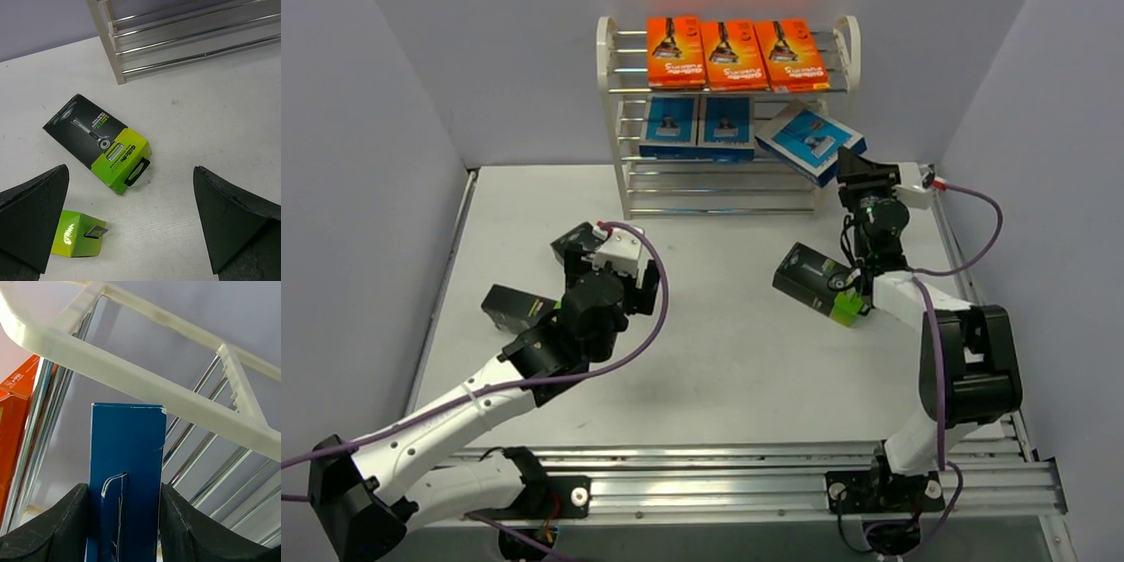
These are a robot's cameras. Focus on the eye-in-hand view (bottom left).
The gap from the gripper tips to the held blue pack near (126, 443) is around 1.2 in.
